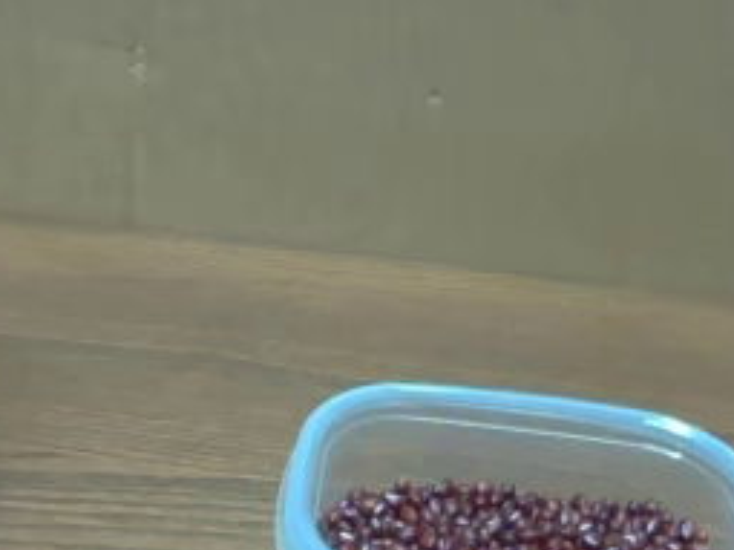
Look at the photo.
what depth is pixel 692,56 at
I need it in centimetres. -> 56.9 centimetres
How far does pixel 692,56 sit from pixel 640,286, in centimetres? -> 15.4 centimetres
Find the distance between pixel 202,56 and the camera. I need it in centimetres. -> 59.1 centimetres
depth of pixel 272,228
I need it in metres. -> 0.636 metres
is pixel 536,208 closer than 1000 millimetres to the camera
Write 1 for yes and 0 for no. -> 1
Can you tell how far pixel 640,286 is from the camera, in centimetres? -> 63.3 centimetres
